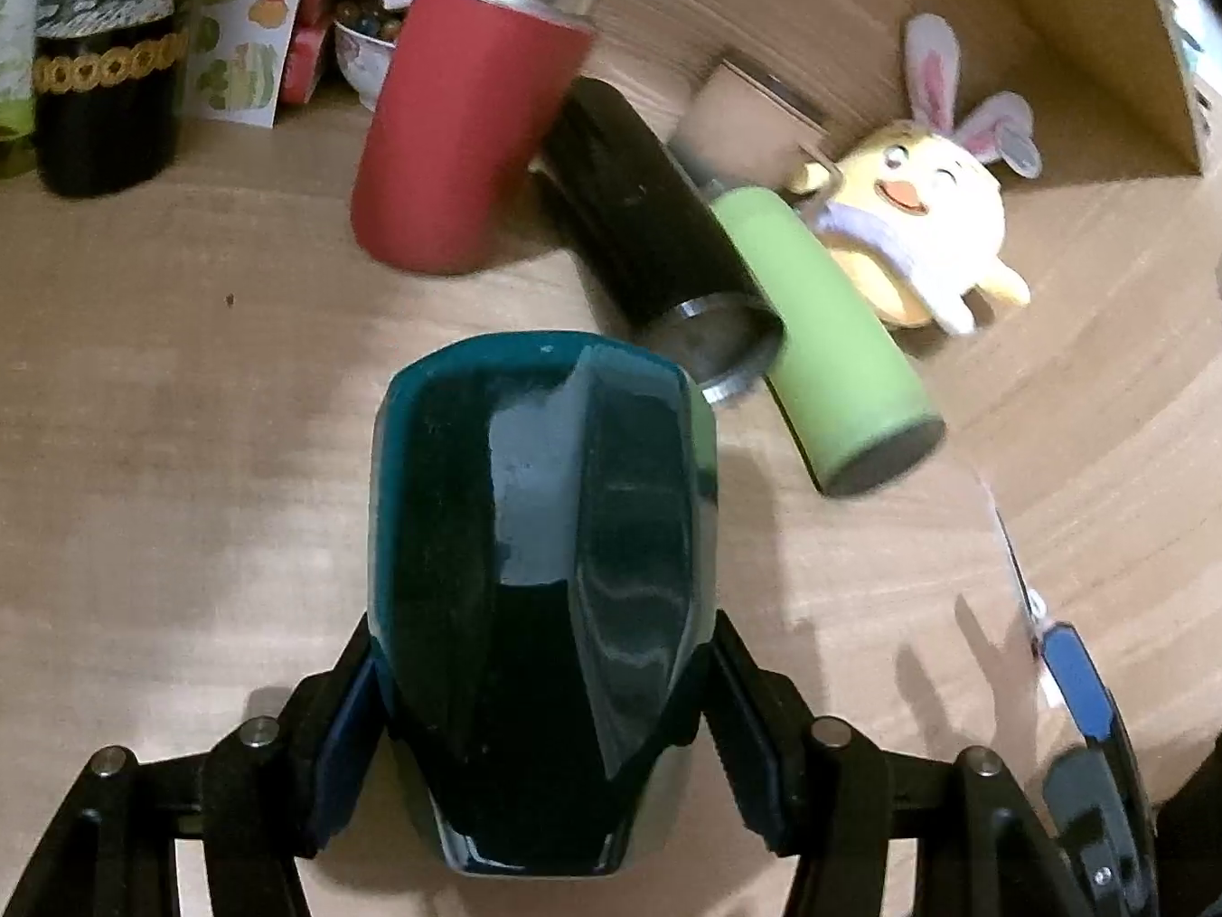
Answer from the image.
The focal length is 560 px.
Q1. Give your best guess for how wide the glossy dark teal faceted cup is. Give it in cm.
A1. Approximately 6.0 centimetres

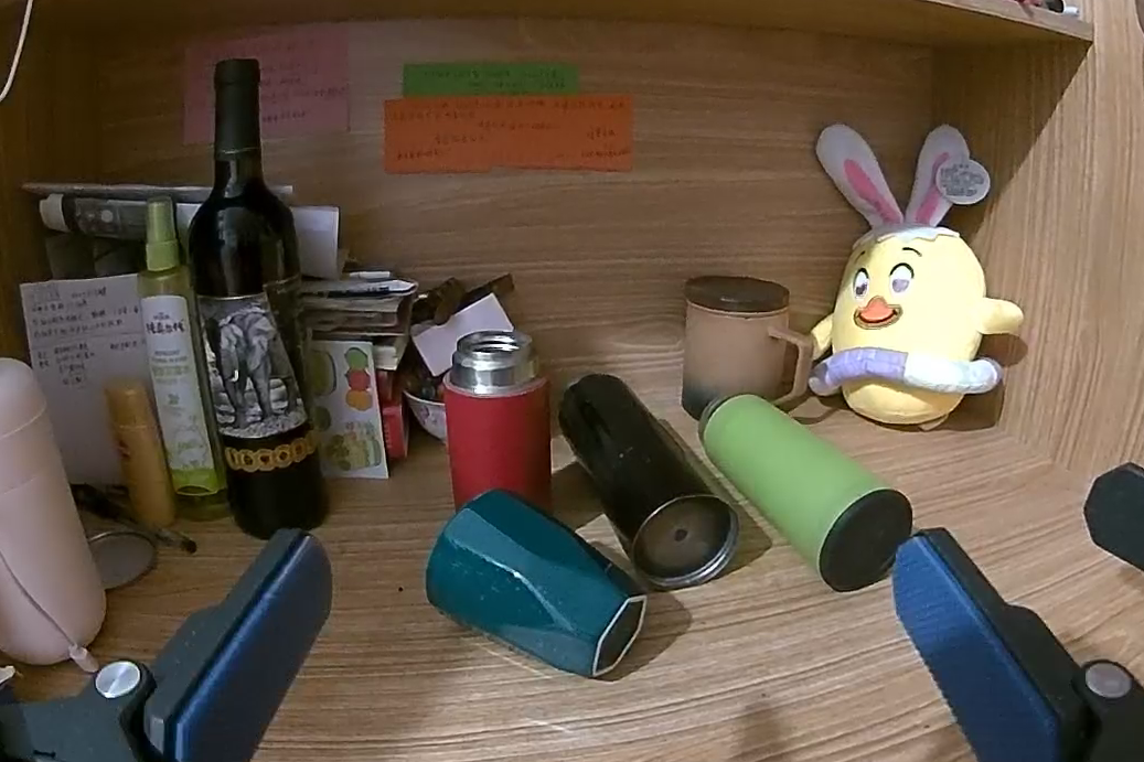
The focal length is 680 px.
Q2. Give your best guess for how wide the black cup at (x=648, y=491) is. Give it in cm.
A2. Approximately 6.1 centimetres

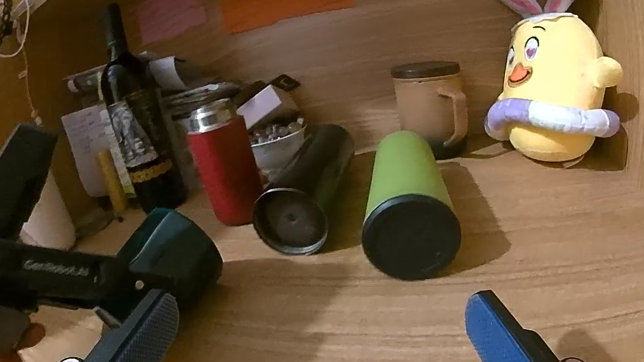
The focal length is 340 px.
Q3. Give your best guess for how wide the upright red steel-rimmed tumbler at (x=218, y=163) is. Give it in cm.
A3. Approximately 6.0 centimetres

